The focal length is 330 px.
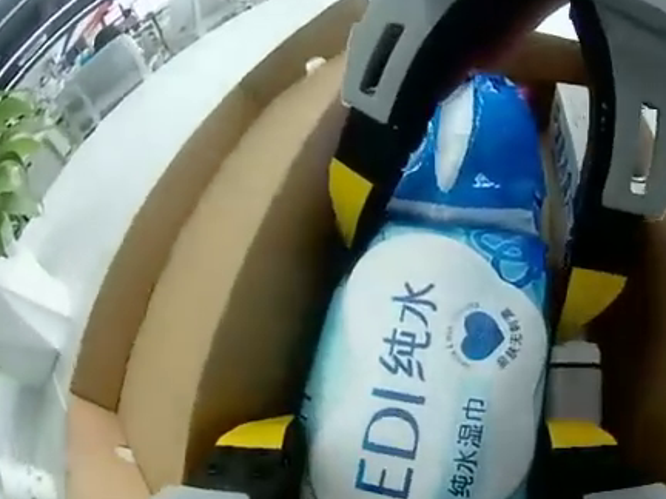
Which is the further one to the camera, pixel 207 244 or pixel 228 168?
pixel 228 168

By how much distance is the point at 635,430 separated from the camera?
6.8 cm

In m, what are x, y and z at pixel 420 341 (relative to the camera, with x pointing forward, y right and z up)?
(0.099, 0.027, -0.029)

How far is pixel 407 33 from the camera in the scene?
8.2 cm

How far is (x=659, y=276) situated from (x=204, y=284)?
0.595 feet

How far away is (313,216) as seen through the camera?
0.134 metres

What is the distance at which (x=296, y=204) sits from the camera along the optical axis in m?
0.125

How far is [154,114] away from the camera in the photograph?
18.36 inches

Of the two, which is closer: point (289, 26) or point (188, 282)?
point (188, 282)

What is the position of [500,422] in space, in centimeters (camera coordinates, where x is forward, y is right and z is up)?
(7.8, 4.8, -5.2)

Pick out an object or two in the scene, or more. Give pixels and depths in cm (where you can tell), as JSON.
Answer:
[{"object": "white round tabletop", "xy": [148, 140], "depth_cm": 40.9}, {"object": "white paper cup", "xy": [25, 487]}, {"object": "open brown cardboard shoe box", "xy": [195, 310], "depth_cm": 11.6}]

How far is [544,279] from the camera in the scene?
0.104 meters

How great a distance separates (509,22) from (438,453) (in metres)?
0.142

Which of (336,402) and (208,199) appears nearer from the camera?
(336,402)

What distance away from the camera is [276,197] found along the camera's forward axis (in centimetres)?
11.7

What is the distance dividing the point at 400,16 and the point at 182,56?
84.1 centimetres

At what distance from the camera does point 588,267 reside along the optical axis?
0.080 metres

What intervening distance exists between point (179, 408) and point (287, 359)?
1.86 inches
